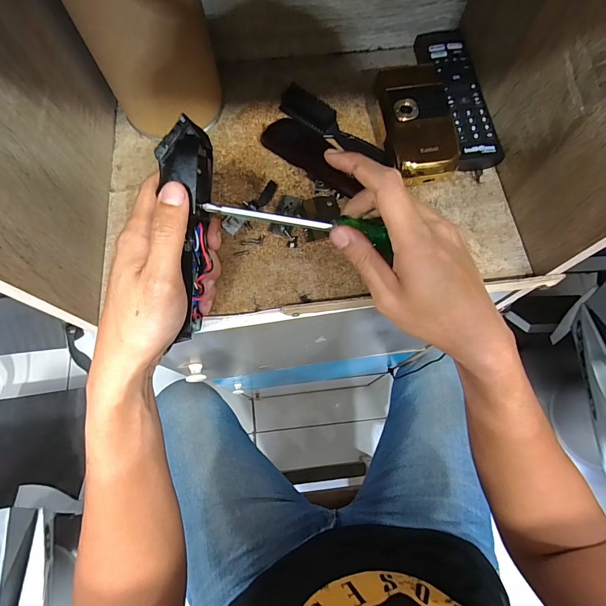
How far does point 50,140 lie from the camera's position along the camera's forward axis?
25.9cm

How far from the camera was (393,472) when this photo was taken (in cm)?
54.3

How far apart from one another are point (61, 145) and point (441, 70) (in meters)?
0.36

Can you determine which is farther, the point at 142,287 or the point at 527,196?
the point at 527,196

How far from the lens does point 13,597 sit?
1.873 feet

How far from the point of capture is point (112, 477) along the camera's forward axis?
26.3cm

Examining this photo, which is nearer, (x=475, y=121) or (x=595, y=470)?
(x=475, y=121)

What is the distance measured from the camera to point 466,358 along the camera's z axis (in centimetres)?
25.4

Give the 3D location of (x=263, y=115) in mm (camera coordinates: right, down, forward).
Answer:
(-41, -199, 373)

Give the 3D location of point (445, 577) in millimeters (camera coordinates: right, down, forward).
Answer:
(170, 329, 422)

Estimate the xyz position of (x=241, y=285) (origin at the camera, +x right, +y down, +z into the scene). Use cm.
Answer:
(-5.4, -1.5, 31.0)

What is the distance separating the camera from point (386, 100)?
326 millimetres

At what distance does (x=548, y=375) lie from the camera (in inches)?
41.36

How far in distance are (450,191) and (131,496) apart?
0.38m

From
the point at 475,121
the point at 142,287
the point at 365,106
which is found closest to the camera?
the point at 142,287

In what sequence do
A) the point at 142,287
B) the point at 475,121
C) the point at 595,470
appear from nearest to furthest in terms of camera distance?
the point at 142,287
the point at 475,121
the point at 595,470

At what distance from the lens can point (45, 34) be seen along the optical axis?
26.5 centimetres

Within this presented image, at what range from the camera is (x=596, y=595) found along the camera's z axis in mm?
273

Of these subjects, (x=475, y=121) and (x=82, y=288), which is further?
(x=475, y=121)

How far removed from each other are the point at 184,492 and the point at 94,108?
0.51 m

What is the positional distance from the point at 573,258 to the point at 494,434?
0.498 ft

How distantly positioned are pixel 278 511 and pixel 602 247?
49.9cm

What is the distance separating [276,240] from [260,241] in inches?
0.60
